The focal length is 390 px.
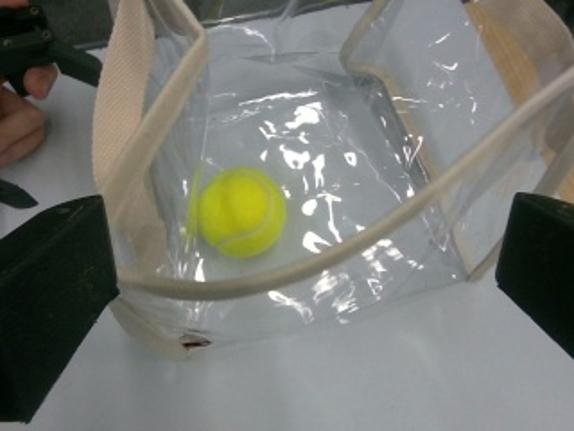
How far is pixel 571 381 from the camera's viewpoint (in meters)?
0.309

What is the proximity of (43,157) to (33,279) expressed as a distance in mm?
336

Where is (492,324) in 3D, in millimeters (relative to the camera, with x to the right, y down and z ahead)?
(166, 88, 319)

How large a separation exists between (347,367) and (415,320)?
0.067 meters

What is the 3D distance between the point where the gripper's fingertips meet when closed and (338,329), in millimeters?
218

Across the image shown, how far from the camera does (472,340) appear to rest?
0.314 meters

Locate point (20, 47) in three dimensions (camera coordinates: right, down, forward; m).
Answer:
(-0.174, -0.109, 0.248)

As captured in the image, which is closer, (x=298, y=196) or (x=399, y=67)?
(x=298, y=196)

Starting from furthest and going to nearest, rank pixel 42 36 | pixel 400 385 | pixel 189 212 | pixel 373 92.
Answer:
1. pixel 373 92
2. pixel 189 212
3. pixel 400 385
4. pixel 42 36

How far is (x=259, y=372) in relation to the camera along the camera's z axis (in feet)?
0.976

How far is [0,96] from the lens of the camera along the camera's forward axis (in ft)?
0.959

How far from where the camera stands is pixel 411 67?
387 millimetres

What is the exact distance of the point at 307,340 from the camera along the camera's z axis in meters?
0.307

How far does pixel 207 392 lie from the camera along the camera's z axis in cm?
29.1

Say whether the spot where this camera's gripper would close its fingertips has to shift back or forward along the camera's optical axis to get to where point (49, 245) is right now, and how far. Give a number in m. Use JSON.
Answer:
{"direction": "back", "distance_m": 0.049}

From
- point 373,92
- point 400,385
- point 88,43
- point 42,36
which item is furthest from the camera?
point 88,43

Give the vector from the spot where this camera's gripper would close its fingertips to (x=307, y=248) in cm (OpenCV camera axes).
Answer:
(1.1, 2.2, 21.8)

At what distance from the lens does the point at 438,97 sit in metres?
0.378

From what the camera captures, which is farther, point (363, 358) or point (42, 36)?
point (363, 358)

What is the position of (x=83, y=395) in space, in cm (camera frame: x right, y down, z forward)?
(-15.1, 13.4, 28.4)

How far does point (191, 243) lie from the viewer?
0.327 metres

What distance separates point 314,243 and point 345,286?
1.71 inches

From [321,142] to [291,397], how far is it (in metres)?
0.218

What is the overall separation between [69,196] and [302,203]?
0.661 feet

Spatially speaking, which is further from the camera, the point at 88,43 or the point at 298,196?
the point at 88,43

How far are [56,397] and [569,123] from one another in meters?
0.368

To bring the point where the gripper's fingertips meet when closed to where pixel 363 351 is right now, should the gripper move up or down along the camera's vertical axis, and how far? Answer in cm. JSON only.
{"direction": "down", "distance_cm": 10.0}
